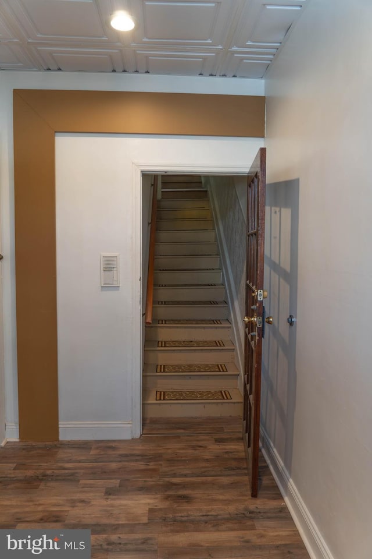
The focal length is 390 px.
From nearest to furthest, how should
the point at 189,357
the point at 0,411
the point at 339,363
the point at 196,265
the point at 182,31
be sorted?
the point at 339,363, the point at 182,31, the point at 0,411, the point at 189,357, the point at 196,265

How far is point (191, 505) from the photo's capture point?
2.16 m

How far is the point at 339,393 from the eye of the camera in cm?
158

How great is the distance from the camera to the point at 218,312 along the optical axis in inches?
165

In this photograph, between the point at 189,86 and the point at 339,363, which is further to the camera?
the point at 189,86

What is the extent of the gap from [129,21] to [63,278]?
5.51 feet

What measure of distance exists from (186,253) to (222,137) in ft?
7.67

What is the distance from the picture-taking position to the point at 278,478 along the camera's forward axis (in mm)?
2381

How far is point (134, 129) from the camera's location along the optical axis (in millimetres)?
2781

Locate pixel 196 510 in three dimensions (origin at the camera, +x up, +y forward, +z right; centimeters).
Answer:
(-126, 212, 6)

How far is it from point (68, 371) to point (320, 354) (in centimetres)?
188

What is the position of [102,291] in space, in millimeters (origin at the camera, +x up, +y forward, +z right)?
(-88, 2859, -619)

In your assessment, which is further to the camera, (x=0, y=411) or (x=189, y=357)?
(x=189, y=357)

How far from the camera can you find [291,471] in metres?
2.18

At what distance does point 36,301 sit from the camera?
281cm

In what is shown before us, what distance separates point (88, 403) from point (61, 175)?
1.68 meters

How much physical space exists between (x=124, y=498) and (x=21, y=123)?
2.53m

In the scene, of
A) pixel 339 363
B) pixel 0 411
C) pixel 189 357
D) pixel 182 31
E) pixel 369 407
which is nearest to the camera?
pixel 369 407

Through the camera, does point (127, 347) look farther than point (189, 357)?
No

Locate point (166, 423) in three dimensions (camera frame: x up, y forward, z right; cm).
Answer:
(-115, 312, -16)

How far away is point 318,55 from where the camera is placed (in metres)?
1.80

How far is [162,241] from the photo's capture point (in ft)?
17.1

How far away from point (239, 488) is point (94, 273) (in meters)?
1.71
